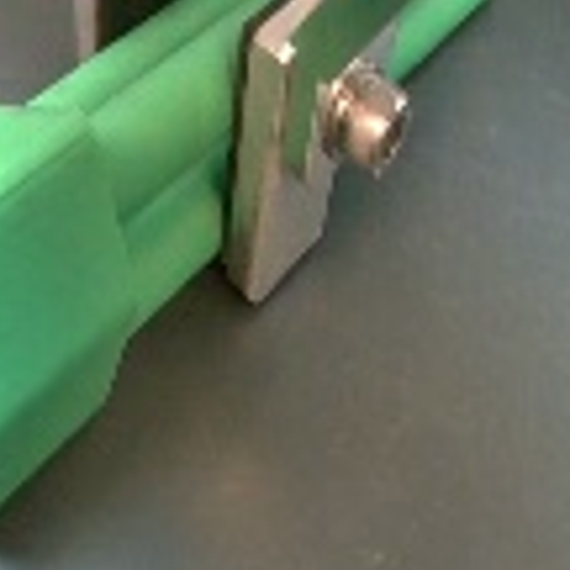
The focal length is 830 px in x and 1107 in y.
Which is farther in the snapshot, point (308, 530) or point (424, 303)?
point (424, 303)

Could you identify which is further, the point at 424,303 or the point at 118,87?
the point at 424,303

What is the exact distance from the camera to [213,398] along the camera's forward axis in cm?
13.2

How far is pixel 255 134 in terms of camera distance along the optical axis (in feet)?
0.419

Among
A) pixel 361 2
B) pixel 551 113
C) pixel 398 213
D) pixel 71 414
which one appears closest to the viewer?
pixel 71 414

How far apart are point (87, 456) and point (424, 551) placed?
5.2 cm

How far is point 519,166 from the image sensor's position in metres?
0.173

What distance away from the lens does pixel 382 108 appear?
12.5cm

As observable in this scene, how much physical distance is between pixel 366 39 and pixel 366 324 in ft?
0.117

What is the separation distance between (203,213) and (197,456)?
32 mm

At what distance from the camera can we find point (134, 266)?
131 mm

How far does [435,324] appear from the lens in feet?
0.489

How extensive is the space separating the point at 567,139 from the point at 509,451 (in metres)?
0.063

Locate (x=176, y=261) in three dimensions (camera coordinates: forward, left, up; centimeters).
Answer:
(13.8, 1.8, 0.3)

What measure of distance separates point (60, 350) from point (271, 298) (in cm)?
5.0

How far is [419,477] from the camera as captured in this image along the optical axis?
0.435ft

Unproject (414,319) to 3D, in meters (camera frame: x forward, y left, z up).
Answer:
(0.148, -0.022, -0.005)

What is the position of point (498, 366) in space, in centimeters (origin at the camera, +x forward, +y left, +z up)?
(14.7, -3.5, -1.1)

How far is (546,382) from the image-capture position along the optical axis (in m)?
0.147

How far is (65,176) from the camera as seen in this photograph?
10.0 cm

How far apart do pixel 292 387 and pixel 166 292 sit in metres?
0.024

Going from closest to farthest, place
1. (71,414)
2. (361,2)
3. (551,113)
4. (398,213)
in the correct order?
(71,414) → (361,2) → (398,213) → (551,113)

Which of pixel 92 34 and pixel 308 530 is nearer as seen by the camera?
pixel 308 530
